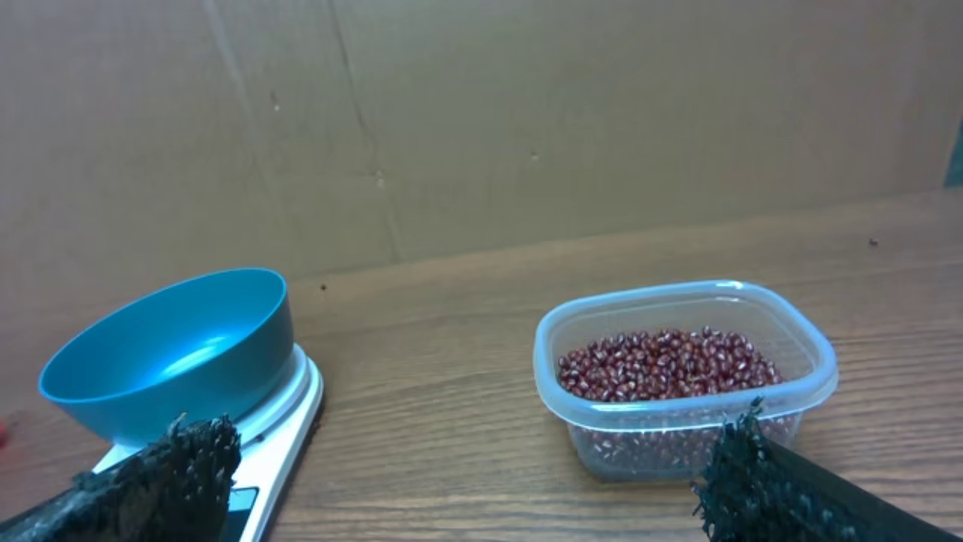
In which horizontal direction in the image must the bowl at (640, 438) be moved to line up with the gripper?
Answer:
left
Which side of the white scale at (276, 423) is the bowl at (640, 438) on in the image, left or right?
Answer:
right
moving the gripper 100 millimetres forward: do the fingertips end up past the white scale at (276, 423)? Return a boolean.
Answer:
false
